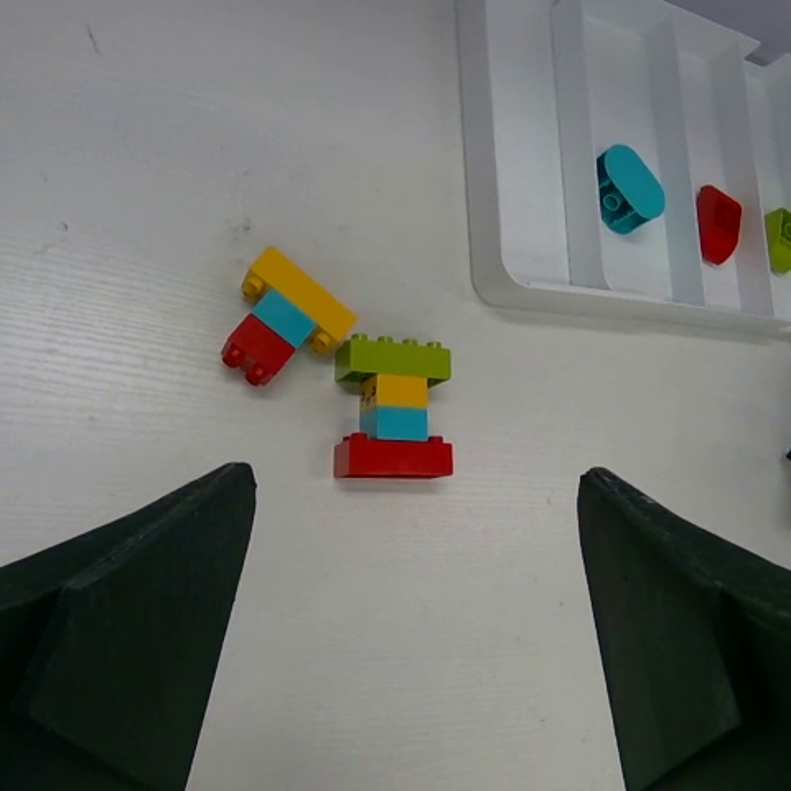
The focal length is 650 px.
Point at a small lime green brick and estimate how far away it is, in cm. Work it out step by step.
Position in the image: (783, 226)
Opposite edges: (783, 208), (789, 268)
Span in the image = sqrt((789 - 783)**2 + (268 - 208)**2) = 60 px
Real span ~ 5.4 cm
Distance from the camera = focal length * real span / span in the image = 650 * 5.4 / 60 = 58.5 cm
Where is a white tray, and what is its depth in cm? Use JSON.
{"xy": [645, 74], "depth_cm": 54.4}
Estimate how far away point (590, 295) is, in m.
0.432
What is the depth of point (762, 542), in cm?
51.4
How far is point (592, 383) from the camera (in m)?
0.468
